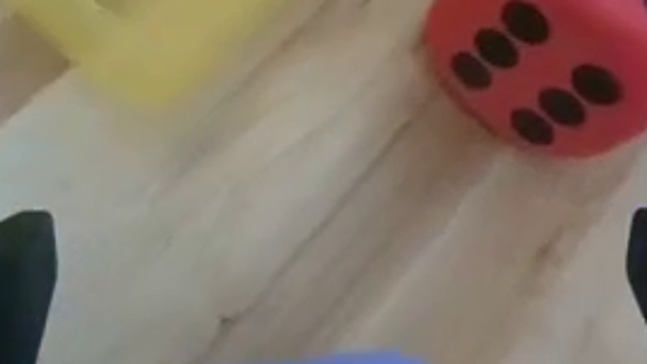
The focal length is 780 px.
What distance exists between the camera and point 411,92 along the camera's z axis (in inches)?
11.63

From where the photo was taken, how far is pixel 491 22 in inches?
10.03

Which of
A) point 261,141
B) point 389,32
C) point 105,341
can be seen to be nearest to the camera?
point 105,341

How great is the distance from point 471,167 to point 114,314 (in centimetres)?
13.8

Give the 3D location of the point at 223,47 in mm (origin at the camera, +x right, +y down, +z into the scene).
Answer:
(-37, -49, 279)

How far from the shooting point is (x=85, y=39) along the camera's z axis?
25.0 centimetres

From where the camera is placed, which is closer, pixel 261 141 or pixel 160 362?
pixel 160 362

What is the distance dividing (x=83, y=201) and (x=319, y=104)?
0.090m

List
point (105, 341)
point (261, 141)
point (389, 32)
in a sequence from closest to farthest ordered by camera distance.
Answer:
point (105, 341) < point (261, 141) < point (389, 32)

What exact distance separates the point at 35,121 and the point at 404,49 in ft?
0.454

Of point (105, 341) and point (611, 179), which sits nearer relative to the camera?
point (105, 341)

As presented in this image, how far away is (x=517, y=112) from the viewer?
27.9 centimetres

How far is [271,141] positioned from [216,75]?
0.031 m

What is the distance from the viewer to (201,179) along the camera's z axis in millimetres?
263

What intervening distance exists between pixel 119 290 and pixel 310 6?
0.414 feet

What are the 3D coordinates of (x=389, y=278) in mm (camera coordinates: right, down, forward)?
(22, 32, 272)

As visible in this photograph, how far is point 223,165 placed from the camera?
10.49 inches

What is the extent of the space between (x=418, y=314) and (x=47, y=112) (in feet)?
0.465

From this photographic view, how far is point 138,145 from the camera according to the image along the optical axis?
10.22 inches

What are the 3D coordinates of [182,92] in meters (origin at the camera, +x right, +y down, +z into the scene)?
(-0.050, -0.031, 0.269)

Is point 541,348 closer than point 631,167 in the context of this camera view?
Yes

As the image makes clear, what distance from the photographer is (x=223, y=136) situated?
0.883 feet

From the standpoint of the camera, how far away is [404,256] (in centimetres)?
27.6
